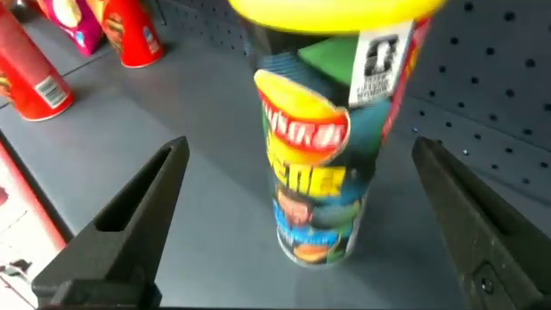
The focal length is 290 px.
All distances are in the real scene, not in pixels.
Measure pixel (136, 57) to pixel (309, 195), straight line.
around 38.8 cm

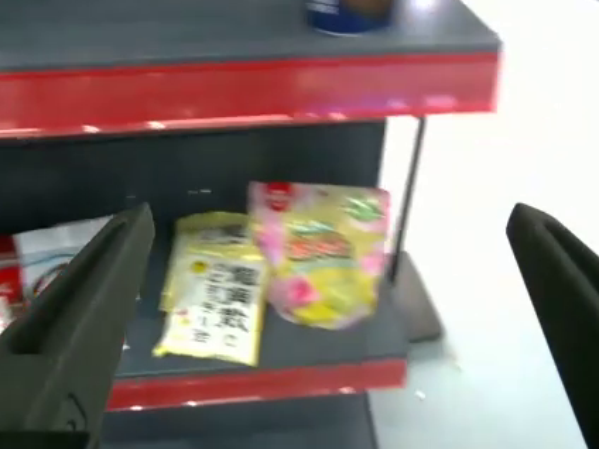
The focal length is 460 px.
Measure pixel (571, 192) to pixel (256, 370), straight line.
around 151.5 cm

